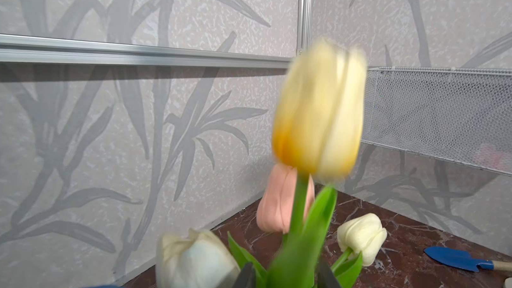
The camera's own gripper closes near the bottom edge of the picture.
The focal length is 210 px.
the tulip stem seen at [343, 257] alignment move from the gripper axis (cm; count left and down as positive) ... (-4.7, 6.0)
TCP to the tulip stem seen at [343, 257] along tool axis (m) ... 0.055
